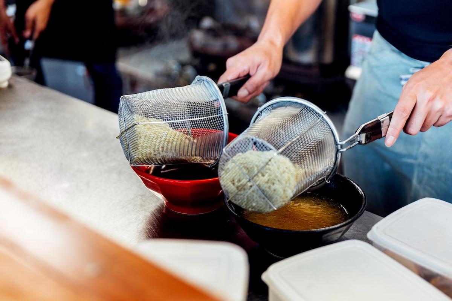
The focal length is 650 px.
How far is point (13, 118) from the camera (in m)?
1.40
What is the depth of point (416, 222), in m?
0.89
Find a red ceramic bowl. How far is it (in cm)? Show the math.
Position in the image: (185, 191)
Edges: (132, 169), (223, 196)
Span in the image = sqrt((223 - 132)**2 + (196 - 169)**2) = 95 px
Physical span ~ 14.5 cm
Distance = focal length * physical span / span in the image = 650 * 14.5 / 95 = 99.2 cm
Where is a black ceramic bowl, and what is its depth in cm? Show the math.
Position in the image: (307, 237)
Edges: (255, 241), (364, 199)
Span in the image = sqrt((364 - 255)**2 + (241 - 199)**2) = 117 px
Physical span ~ 16.0 cm
Distance = focal length * physical span / span in the image = 650 * 16.0 / 117 = 88.9 cm
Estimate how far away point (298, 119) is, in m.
0.99
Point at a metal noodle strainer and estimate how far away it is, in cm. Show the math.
Position in the image: (286, 154)
Edges: (221, 183), (391, 112)
Span in the image = sqrt((391 - 221)**2 + (183 - 112)**2) = 184 px
Physical span ~ 26.7 cm
Distance = focal length * physical span / span in the image = 650 * 26.7 / 184 = 94.3 cm
